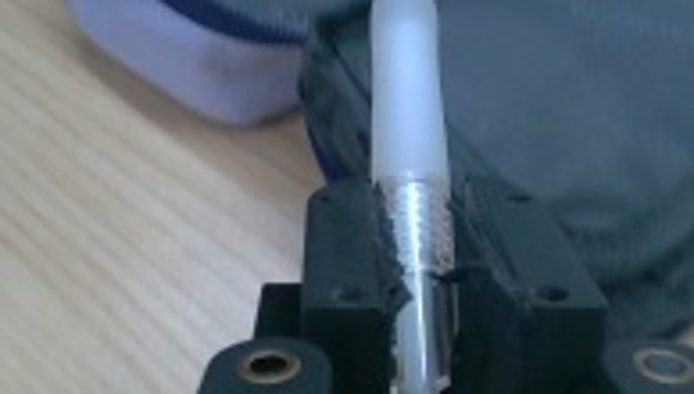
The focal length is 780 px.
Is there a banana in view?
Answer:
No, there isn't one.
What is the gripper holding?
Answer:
It is holding a whitish and clear pen-like object between its black jaws.
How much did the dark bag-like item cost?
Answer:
Can't tell from the photo.
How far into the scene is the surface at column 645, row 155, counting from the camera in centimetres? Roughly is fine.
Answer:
Roughly 18 cm
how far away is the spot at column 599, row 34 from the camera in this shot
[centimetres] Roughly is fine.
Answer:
Roughly 20 cm
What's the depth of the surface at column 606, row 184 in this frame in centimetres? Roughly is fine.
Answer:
Roughly 17 cm
